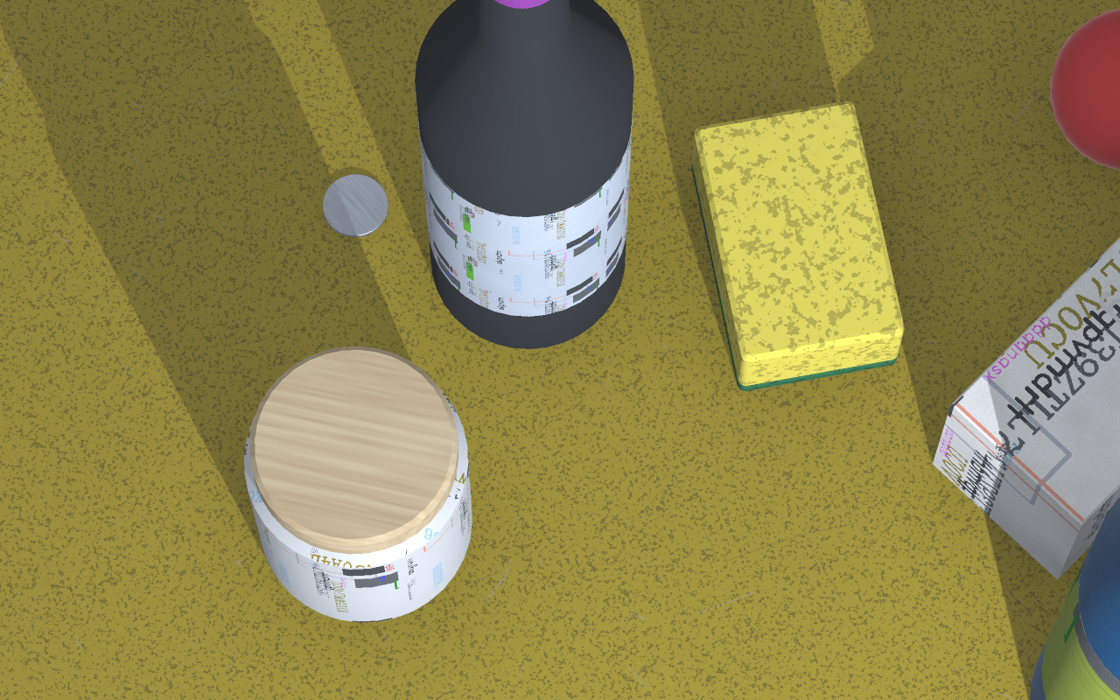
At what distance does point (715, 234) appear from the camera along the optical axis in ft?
5.110

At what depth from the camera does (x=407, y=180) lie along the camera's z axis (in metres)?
1.604

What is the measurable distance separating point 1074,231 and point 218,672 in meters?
0.374

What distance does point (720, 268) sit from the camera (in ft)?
5.120

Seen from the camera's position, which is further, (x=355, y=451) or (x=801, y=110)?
(x=801, y=110)

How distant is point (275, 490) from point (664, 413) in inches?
7.36

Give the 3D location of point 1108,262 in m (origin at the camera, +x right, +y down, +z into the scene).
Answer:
(0.203, -0.032, 1.510)

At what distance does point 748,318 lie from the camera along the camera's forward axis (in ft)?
5.066

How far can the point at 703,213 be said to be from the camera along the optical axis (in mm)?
1591

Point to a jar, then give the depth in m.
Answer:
(360, 484), 1.456 m

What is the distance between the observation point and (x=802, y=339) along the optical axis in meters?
1.542

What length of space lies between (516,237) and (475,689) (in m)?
0.187

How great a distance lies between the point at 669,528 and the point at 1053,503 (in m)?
0.156

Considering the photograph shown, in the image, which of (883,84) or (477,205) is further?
(883,84)

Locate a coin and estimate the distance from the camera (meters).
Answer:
[355, 206], 1.598 meters

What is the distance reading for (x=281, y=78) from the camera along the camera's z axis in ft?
5.305

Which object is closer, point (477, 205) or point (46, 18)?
point (477, 205)

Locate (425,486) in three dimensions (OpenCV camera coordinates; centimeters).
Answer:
(-4.8, 4.8, 145.5)

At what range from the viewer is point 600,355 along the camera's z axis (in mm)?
1581
